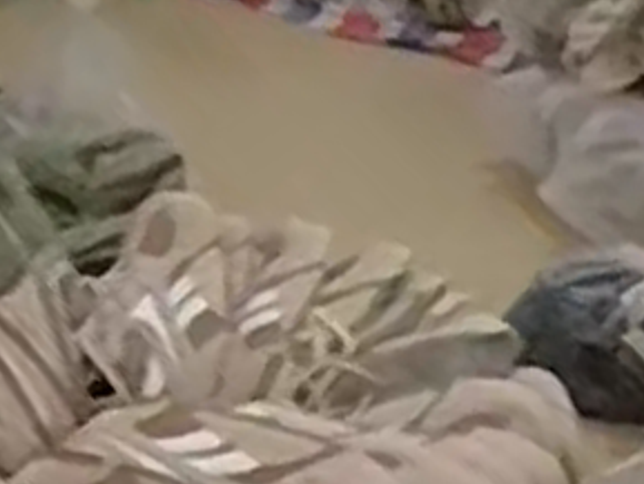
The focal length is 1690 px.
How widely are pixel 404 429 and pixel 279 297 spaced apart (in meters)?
0.166

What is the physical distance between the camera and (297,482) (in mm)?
1105

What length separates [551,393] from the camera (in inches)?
52.79

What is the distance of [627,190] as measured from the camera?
83.88 inches

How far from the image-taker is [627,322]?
1.813m

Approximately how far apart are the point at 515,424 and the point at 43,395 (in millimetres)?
354

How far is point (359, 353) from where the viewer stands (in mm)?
1328

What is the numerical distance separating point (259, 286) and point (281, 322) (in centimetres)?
3.9

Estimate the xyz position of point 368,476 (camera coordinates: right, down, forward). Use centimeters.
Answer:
(3.1, 15.3, 110.9)

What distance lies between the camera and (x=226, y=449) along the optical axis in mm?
1122

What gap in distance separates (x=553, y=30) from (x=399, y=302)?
1212 mm

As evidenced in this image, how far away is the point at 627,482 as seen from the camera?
118.5cm

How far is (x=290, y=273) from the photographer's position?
1.388m

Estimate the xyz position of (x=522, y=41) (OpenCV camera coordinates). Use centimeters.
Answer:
(30.1, -30.1, 252.5)

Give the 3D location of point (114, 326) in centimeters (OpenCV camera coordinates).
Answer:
(-15.7, 6.4, 130.2)

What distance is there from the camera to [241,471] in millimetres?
1120

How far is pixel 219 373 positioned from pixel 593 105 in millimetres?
1050
